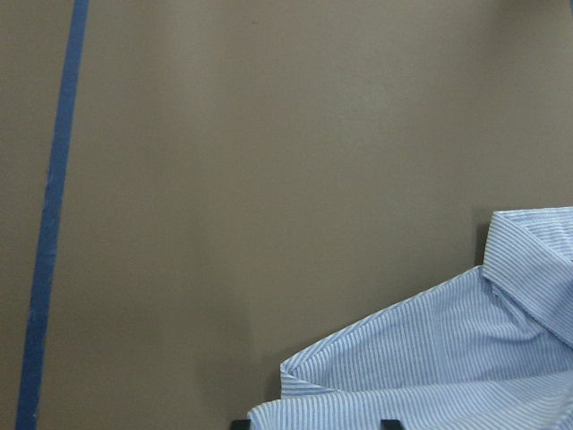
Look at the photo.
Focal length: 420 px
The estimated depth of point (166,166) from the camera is 25.7 centimeters.
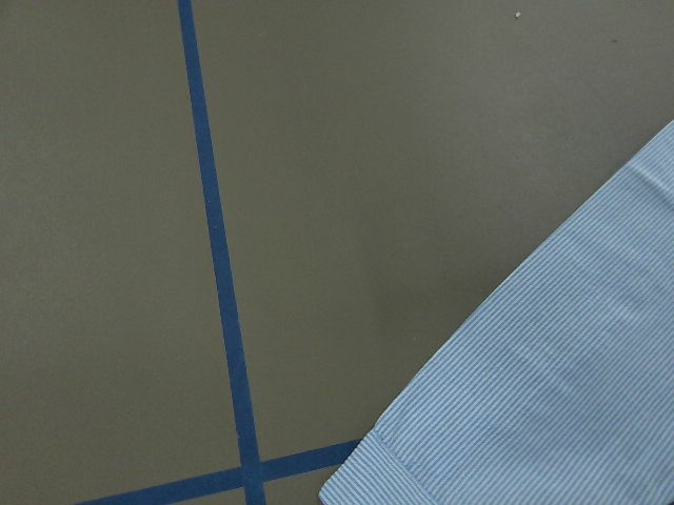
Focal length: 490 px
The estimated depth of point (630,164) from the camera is 32.9 centimeters.
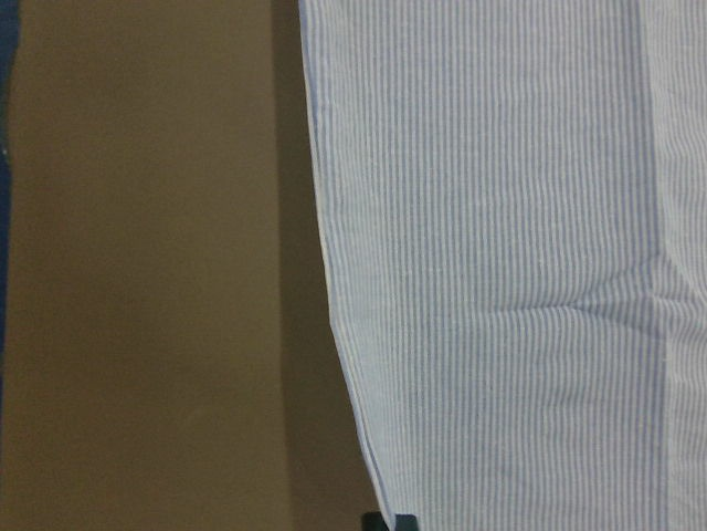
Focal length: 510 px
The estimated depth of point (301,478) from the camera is 18.0 centimeters.
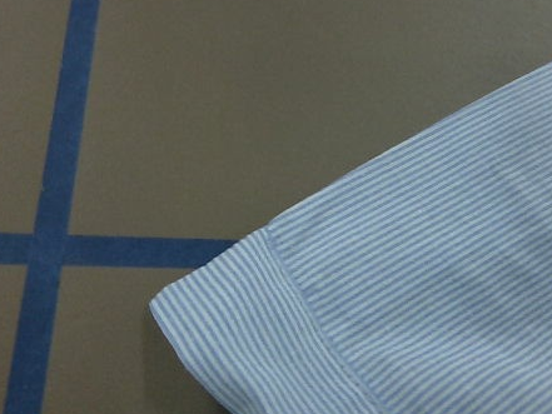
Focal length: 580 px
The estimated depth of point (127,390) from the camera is 17.7 centimeters.
